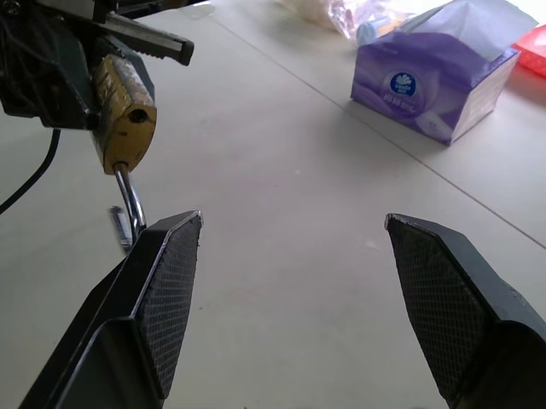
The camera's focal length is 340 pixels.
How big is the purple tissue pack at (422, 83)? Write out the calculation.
True size ≈ 14.0 cm
Edge pixels: (355, 69), (495, 100)
Apparent size = sqrt((495 - 355)^2 + (100 - 69)^2) = 143 px
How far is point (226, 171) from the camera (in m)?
0.323
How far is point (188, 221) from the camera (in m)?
0.091
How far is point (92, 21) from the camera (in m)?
0.140
